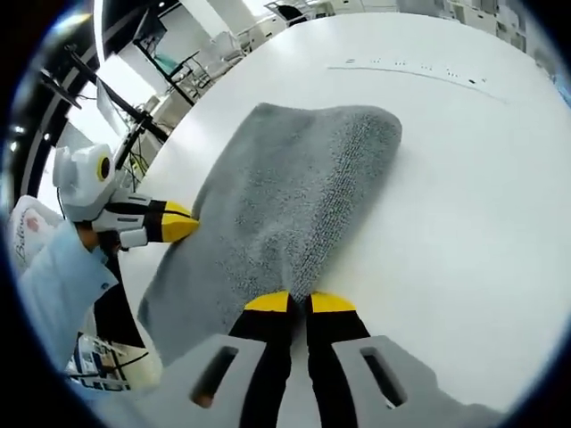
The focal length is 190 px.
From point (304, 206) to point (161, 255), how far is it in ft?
0.799

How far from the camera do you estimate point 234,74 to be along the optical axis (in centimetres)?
45.1

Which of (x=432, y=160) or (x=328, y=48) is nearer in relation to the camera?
(x=432, y=160)

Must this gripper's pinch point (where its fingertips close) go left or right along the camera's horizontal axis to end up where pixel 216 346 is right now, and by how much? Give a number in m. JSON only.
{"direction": "left", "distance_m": 0.039}

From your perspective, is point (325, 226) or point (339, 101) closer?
point (325, 226)

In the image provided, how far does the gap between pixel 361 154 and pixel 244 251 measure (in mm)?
112

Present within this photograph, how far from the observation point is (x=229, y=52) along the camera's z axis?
2091mm

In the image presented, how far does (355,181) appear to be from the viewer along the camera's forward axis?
0.392ft

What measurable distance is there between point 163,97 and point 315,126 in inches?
106.42

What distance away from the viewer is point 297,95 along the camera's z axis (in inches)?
9.20

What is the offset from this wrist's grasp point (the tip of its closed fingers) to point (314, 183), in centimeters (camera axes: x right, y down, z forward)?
(0.3, -7.2, 0.0)

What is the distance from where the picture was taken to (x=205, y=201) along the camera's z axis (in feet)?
0.649

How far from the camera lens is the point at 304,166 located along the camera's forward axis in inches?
5.53

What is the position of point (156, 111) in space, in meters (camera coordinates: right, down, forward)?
(-1.427, -1.012, 1.371)

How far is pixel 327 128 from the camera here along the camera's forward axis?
140 mm

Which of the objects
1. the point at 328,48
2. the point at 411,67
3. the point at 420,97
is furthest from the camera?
the point at 328,48

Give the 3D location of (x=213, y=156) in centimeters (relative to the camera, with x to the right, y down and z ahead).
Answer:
(-12.0, -7.8, 25.8)

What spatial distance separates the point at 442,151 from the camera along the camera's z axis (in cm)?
11.7

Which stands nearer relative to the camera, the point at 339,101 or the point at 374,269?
the point at 374,269

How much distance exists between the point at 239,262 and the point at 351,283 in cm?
8.3

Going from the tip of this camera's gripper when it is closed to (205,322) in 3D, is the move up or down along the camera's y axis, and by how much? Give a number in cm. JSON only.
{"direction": "down", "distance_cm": 4.2}

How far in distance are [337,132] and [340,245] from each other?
0.084 meters

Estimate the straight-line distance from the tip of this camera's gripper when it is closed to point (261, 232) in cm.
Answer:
5.2

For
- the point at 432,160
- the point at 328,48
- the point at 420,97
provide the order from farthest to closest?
1. the point at 328,48
2. the point at 420,97
3. the point at 432,160

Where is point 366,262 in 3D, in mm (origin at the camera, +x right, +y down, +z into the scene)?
(49, 37, 116)

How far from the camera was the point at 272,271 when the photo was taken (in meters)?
0.122
